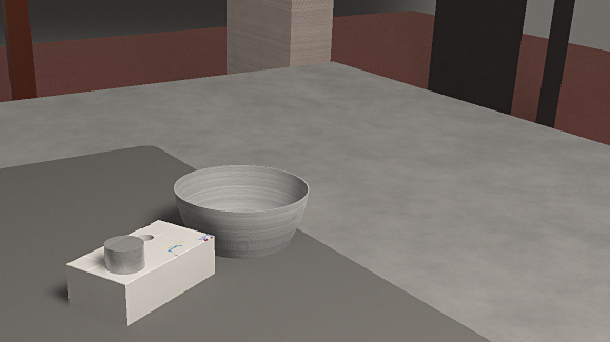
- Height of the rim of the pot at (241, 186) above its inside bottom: 47mm
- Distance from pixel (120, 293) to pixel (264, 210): 150mm
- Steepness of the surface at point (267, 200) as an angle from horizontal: 70°
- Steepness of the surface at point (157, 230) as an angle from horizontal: 1°
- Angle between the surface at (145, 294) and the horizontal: 90°
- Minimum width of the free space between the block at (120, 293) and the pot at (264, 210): 16mm
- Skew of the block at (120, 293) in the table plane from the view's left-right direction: 59°
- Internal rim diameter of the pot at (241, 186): 117mm
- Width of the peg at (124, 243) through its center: 29mm
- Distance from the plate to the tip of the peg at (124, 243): 19mm
